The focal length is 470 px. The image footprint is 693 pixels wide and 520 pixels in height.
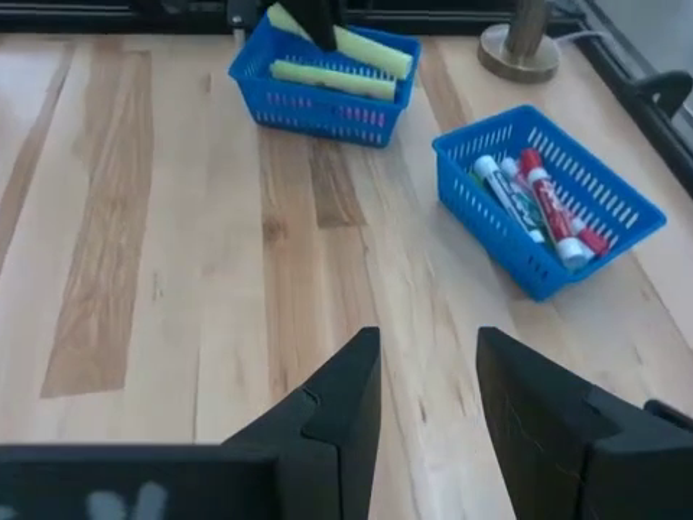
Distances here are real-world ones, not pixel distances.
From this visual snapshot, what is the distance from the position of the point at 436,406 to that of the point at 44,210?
325 mm

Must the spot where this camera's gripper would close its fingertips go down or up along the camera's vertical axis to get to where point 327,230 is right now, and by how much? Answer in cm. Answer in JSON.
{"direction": "up", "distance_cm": 4.3}

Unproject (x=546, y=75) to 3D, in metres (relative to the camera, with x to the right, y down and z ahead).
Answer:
(0.227, -0.209, 0.514)

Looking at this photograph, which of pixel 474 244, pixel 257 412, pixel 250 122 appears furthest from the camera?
pixel 250 122

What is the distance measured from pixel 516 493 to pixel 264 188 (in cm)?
34.8

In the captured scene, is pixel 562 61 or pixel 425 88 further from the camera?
pixel 562 61

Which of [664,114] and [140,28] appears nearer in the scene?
[664,114]

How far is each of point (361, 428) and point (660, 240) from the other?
42.1cm

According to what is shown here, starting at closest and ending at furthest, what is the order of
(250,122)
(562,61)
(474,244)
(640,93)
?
(474,244)
(250,122)
(640,93)
(562,61)

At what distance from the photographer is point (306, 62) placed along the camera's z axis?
0.474 m

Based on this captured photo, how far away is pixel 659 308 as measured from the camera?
34.7cm

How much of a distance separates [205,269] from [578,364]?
0.902 feet

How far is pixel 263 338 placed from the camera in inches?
12.55

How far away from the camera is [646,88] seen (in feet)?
1.580

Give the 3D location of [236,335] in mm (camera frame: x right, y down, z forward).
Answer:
(-73, 51, 319)

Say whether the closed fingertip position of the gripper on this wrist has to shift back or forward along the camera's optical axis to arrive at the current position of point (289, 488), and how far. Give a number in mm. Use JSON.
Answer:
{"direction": "back", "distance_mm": 69}

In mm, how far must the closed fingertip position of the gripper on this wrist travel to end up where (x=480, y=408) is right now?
214

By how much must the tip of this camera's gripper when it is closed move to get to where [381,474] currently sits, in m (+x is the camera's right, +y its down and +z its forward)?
(0.001, 0.106, 0.163)

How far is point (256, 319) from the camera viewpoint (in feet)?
1.071

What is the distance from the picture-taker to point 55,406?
0.287m

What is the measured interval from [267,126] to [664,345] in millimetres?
380

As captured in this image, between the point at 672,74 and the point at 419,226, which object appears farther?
the point at 672,74

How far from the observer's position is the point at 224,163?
41.3 centimetres

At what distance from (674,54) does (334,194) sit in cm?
267.5

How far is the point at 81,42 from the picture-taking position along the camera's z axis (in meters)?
0.505

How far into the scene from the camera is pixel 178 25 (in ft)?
1.704

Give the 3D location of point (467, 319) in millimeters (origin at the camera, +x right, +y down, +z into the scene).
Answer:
(88, 44, 334)
